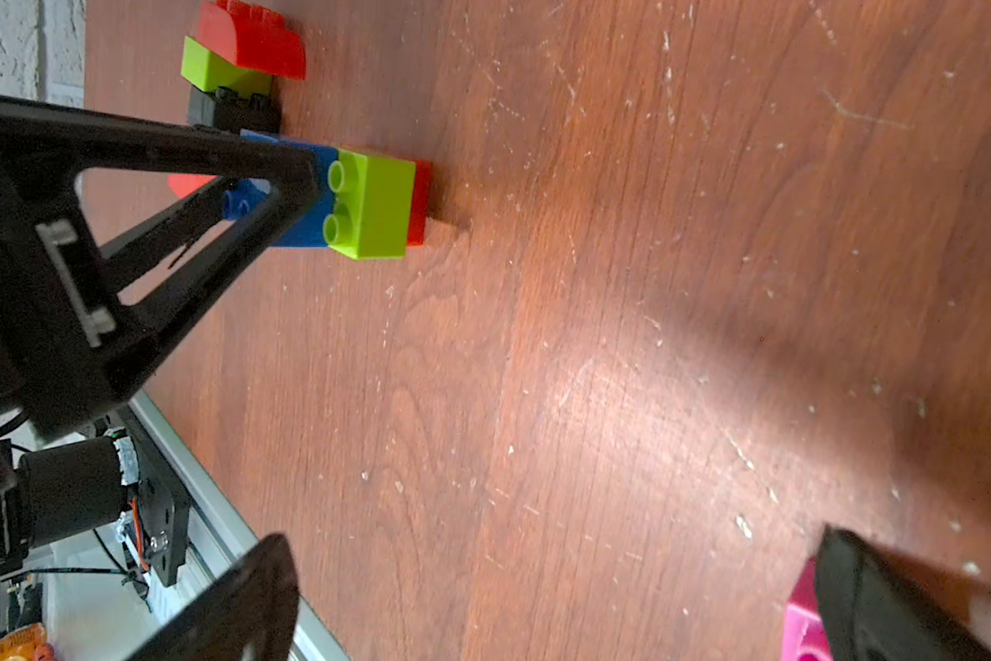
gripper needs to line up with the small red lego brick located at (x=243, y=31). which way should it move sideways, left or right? Left.
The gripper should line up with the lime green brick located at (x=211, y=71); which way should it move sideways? Left.
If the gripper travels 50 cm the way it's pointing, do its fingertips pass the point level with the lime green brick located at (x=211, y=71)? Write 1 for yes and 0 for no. 1
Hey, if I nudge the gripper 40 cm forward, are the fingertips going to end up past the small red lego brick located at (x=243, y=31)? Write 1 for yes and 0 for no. 1
